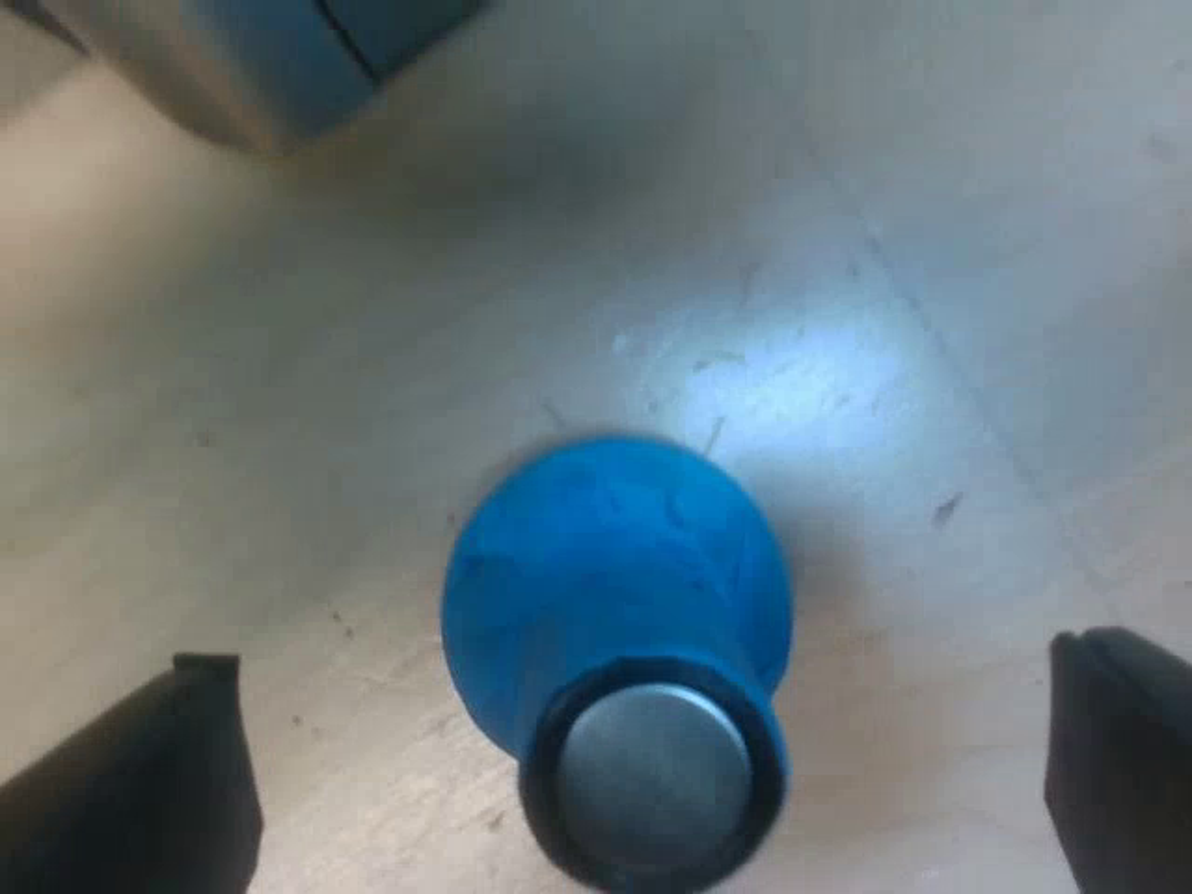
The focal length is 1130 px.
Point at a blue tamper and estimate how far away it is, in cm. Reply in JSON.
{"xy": [619, 623], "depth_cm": 11.0}
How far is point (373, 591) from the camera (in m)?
0.166
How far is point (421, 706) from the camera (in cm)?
16.9
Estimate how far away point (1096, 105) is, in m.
0.161
